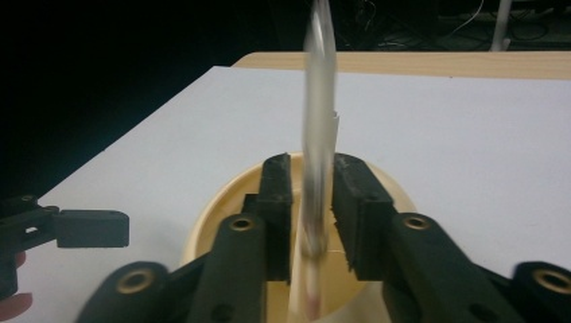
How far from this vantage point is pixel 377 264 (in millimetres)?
79

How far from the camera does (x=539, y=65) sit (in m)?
0.316

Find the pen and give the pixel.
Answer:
(321,121)

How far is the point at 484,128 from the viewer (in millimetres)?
249

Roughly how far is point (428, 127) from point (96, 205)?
1.189 ft

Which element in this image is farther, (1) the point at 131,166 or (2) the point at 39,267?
(1) the point at 131,166

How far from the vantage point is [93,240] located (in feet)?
0.601

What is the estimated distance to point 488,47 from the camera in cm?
134.9

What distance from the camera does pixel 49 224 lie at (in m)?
0.172

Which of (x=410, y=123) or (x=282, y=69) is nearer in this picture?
(x=410, y=123)

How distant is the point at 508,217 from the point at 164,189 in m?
0.305

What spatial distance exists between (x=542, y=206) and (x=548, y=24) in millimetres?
1718

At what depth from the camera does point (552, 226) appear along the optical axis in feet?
0.580

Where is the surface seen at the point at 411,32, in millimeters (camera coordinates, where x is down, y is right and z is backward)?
(-718, 708, -1615)

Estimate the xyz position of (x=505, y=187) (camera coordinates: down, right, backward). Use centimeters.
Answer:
(1.8, 15.6, -20.4)

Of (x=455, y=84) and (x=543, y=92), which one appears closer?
(x=543, y=92)

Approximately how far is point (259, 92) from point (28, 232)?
308 millimetres

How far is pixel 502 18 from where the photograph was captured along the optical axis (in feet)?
4.011
